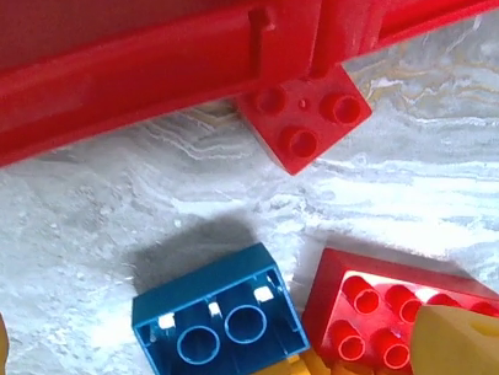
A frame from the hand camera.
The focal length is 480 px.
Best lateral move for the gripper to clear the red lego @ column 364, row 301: left.
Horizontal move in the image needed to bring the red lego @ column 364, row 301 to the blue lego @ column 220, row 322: left.
